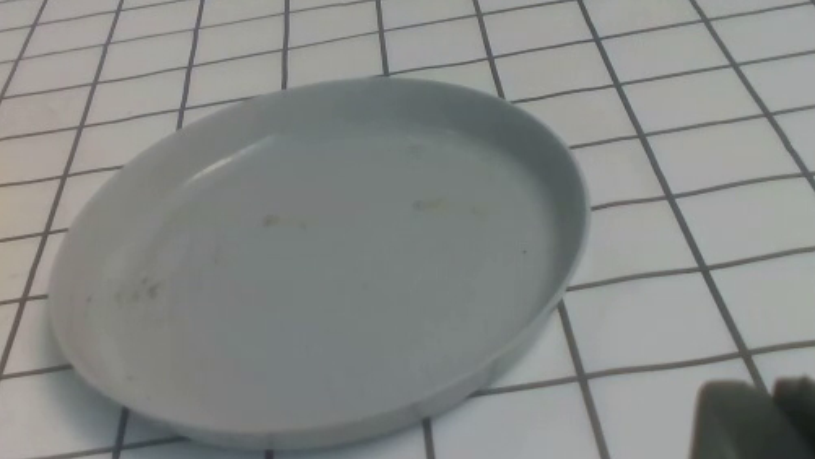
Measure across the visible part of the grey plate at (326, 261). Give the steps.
True size ~ 18.7 cm
Edge pixels: (52, 324), (588, 207)
Size in pixels = sqrt((588 - 52)**2 + (324 - 207)**2) = 549 px
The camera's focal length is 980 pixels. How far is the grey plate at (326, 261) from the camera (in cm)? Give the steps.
Depth = focal length * true size / size in pixels = 980 * 18.7 / 549 = 33.4 cm
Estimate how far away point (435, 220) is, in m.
0.367
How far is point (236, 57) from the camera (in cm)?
49.4
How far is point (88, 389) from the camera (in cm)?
33.2
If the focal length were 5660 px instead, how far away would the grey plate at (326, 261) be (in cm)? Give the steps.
Depth = focal length * true size / size in pixels = 5660 * 18.7 / 549 = 192.8 cm
